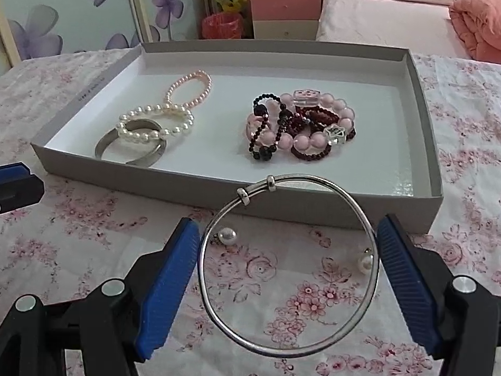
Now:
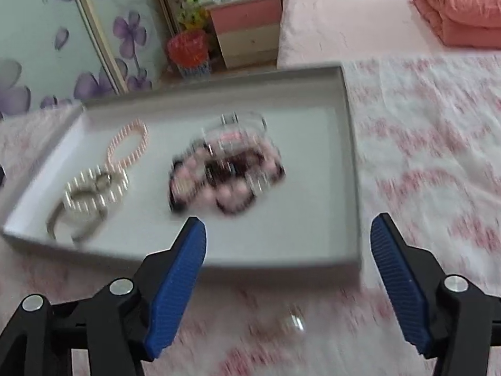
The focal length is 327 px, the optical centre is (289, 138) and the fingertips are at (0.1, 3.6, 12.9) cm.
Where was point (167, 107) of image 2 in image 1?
[232, 63]
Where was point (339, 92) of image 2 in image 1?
[403, 74]
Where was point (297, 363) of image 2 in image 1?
[369, 301]
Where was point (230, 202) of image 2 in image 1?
[307, 149]
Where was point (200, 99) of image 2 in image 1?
[269, 59]
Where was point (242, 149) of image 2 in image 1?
[316, 106]
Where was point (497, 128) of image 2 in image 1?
out of view
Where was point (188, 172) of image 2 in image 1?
[262, 118]
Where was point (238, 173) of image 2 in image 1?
[315, 126]
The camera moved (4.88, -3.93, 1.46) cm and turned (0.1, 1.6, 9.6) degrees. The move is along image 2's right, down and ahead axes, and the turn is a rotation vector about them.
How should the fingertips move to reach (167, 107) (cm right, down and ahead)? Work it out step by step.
Match in image 1: (232, 63)
Lens distortion: too large to triangulate
Depth ~ 34.7 cm
Right of the camera ~ -13.7 cm
Down from the camera ~ -3.4 cm
Offset = (right, down, depth) - fingertips = (-13.7, -3.4, 34.7) - (0.1, 3.6, 12.9) = (-13.8, -7.0, 21.8) cm
Would the fingertips close on that exact spot? no
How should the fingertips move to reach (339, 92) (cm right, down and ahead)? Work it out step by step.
Match in image 1: (403, 74)
Lens distortion: too large to triangulate
Depth ~ 30.5 cm
Right of the camera = (x - centre x) * depth / focal length = (339 - 289) * 30.5 / 327 = 4.7 cm
Down from the camera = (y - centre y) * depth / focal length = (92 - 138) * 30.5 / 327 = -4.3 cm
Offset = (right, down, depth) - fingertips = (4.7, -4.3, 30.5) - (0.1, 3.6, 12.9) = (4.6, -7.9, 17.6) cm
Would the fingertips close on that exact spot? no
